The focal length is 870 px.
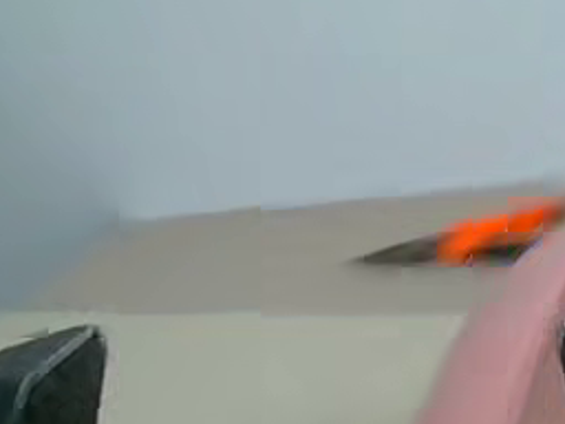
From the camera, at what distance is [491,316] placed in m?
0.112

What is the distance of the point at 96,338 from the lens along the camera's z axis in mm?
99

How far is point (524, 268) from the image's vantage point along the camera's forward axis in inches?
4.69

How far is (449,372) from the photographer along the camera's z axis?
10.8cm
